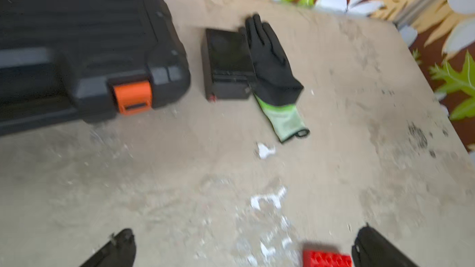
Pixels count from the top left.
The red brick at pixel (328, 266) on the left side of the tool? No
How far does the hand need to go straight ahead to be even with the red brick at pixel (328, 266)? Approx. 11.6 cm
